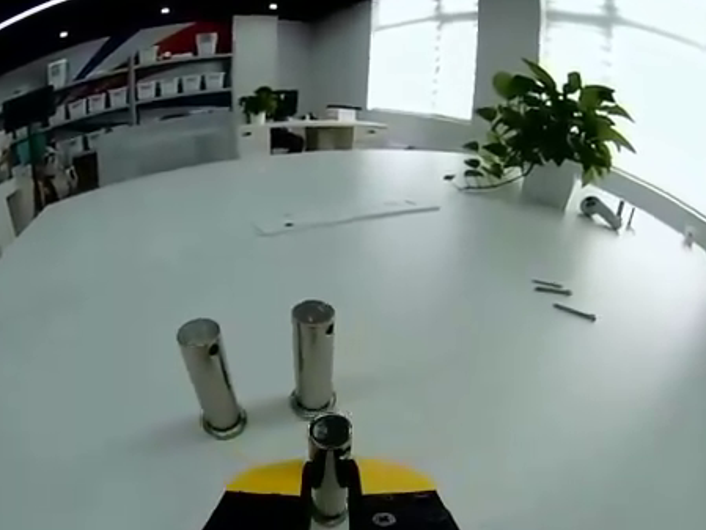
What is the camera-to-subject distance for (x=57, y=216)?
50.2 cm

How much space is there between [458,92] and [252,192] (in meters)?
3.072

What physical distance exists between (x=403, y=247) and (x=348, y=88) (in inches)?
183.71

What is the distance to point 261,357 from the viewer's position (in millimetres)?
203

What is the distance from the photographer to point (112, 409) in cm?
14.6

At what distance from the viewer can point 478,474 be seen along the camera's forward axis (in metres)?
0.137

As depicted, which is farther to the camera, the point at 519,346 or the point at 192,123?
the point at 192,123

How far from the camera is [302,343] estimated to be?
0.145 m

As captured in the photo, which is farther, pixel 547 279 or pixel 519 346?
pixel 547 279

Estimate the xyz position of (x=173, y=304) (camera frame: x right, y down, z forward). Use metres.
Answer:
(-0.149, 0.029, 0.247)

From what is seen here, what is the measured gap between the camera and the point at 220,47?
4.010 meters

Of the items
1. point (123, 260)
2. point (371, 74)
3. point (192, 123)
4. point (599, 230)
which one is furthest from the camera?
point (371, 74)

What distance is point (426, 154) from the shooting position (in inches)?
46.15

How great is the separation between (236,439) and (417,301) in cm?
18.3

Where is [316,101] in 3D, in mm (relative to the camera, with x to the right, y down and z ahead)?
(-536, -2737, 5042)

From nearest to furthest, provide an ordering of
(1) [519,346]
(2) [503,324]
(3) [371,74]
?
(1) [519,346] → (2) [503,324] → (3) [371,74]

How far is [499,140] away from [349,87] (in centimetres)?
425.0

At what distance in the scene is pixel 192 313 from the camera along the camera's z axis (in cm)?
23.8

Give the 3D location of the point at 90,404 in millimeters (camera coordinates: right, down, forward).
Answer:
(-163, 81, 145)

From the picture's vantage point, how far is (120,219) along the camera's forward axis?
446mm

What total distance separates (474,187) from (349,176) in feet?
0.922

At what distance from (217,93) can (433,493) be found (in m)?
5.403

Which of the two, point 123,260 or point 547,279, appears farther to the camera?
point 547,279
